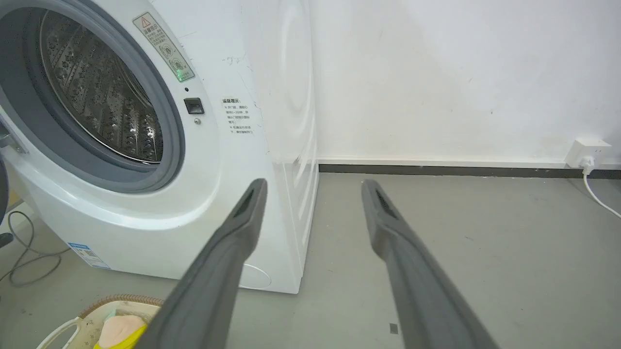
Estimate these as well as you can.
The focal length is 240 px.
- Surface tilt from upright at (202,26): 1°
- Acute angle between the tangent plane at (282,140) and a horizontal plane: 90°
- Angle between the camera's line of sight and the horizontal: 37°
